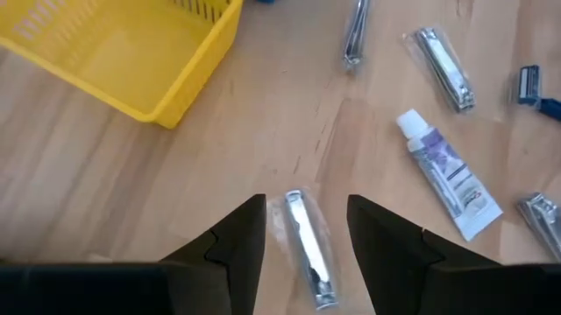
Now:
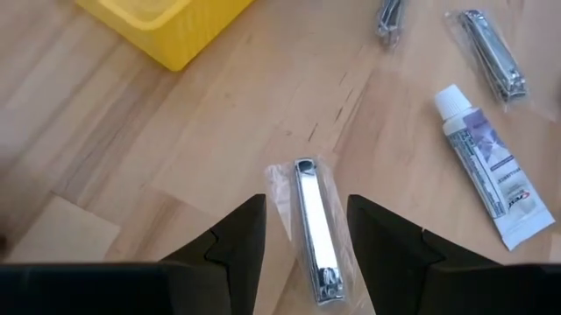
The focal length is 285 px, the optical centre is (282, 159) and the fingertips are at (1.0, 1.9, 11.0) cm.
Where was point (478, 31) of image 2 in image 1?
[432, 49]
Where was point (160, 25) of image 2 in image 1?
[158, 113]
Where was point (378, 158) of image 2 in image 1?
[354, 181]
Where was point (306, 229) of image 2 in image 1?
[301, 249]
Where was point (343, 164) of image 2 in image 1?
[325, 191]
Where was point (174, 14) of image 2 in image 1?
[168, 100]
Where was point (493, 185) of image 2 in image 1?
[450, 191]
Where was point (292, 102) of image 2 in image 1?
[275, 141]
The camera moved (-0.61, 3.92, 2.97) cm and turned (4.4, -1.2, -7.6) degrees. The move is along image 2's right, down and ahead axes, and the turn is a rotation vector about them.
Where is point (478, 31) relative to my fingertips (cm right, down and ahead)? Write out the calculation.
Same point in image 1: (432, 49)
Lens distortion: small
Corrected for the turn = (432, 49) rotated by (-4.4, 1.2, 7.6) degrees = (448, 93)
Parallax in y = 93 - 31 = 62 px
Pixels from centre = 93 - 159 = -66 px
Depth = (focal length × move down - pixels from centre × move ahead) / parallax = (285 × 3.92 - (-66) × 2.97) / 62 = (1117.2 - (-196.02)) / 62 = 1313.22 / 62 = 21.2 cm
Right of the camera ≈ 14.7 cm
Down from the camera ≈ -9.7 cm
From the fingertips = (right, down, depth) - fingertips = (14.7, -9.7, 21.2) - (1.0, 1.9, 11.0) = (13.7, -11.6, 10.2) cm
Would closing now pinch that exact spot? no
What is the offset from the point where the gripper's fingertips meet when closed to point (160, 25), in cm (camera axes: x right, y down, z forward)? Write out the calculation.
Same point in image 1: (158, 113)
Lens distortion: small
Corrected for the turn = (158, 113) rotated by (-4.4, 1.2, 7.6) degrees = (172, 120)
Parallax in y = 120 - 25 = 95 px
Pixels from centre = 120 - 159 = -39 px
Depth = (focal length × move down - pixels from centre × move ahead) / parallax = (285 × 3.92 - (-39) × 2.97) / 95 = (1117.2 - (-115.83)) / 95 = 1233.03 / 95 = 13.0 cm
Right of the camera ≈ -5.7 cm
Down from the camera ≈ -6.3 cm
From the fingertips = (right, down, depth) - fingertips = (-5.7, -6.3, 13.0) - (1.0, 1.9, 11.0) = (-6.7, -8.2, 2.0) cm
Would closing now pinch that exact spot? no
